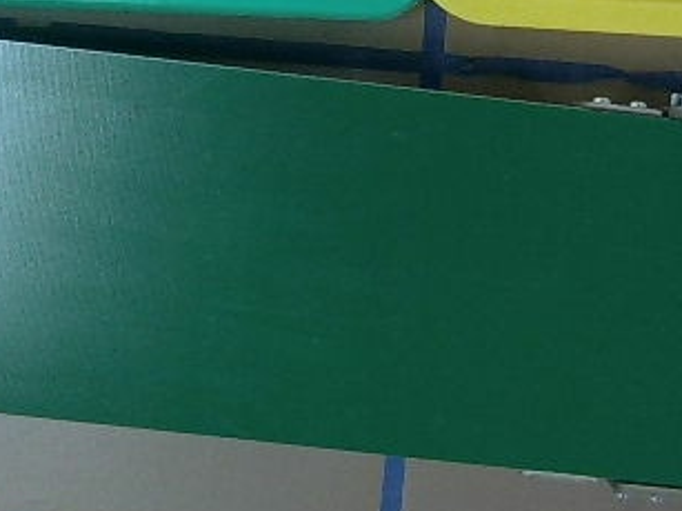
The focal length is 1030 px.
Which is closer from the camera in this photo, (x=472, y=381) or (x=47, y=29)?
(x=472, y=381)

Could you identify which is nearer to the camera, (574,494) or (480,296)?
(480,296)

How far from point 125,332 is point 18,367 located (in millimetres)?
45

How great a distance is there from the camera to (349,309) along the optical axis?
415 mm

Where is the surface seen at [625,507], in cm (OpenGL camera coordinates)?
(13.7, -12.2, -50.2)

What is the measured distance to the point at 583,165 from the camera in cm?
40.4

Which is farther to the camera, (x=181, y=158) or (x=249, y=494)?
(x=249, y=494)

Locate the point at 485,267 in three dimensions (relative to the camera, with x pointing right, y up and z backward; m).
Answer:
(0.058, -0.005, -0.411)

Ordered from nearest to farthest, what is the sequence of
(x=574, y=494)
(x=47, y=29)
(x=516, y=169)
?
(x=516, y=169)
(x=47, y=29)
(x=574, y=494)

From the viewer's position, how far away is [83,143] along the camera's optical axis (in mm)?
405

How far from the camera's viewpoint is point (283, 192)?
16.05 inches

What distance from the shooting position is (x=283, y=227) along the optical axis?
0.41 meters

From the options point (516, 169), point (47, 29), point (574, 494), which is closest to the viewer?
point (516, 169)

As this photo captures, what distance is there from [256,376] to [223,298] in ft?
0.11

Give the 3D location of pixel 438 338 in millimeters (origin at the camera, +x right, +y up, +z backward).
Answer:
(39, -33, -416)

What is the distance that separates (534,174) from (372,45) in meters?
0.11

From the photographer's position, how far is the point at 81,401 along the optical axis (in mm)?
421

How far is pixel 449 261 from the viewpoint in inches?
16.19

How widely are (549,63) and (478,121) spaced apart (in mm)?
87

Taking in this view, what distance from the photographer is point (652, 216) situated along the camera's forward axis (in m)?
0.41

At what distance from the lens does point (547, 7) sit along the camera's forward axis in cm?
43.6

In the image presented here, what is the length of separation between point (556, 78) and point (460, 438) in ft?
0.56

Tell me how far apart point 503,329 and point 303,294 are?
0.08 metres
